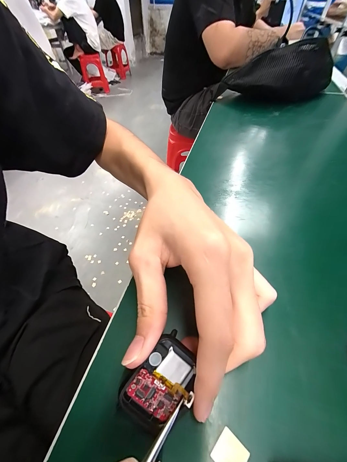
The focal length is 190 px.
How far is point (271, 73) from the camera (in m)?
0.40
